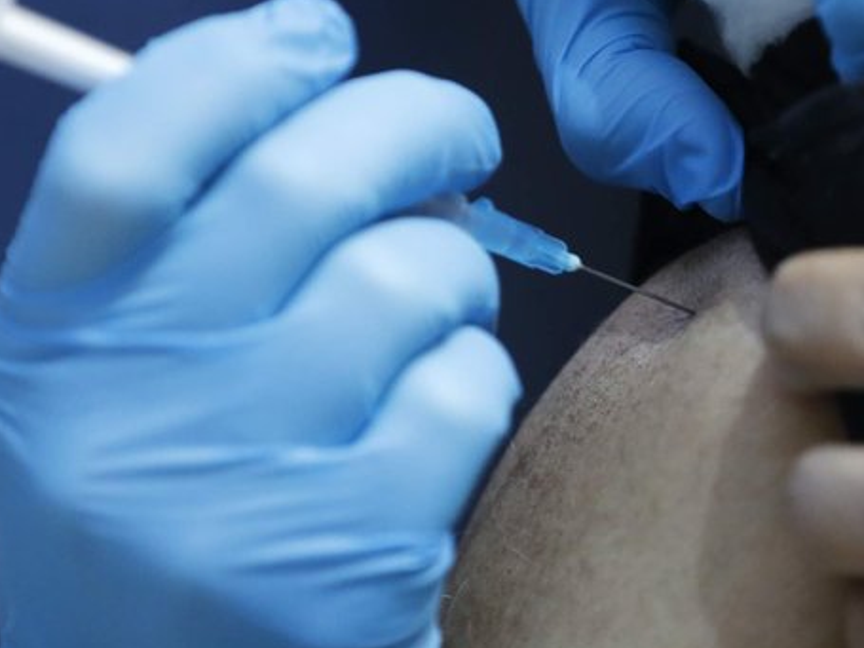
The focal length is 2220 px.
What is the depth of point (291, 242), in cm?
34.2
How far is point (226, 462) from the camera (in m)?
0.342
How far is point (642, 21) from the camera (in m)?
0.406
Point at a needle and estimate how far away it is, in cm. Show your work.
Pixel: (637, 291)
Edge pixels: (580, 268), (695, 314)
Size in pixels = sqrt((695 - 580)**2 + (314 - 268)**2) = 124 px
True size ~ 2.1 cm
Distance = focal length * true size / size in pixels = 2220 * 2.1 / 124 = 37.6 cm
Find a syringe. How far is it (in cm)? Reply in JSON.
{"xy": [78, 57], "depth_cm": 35.2}
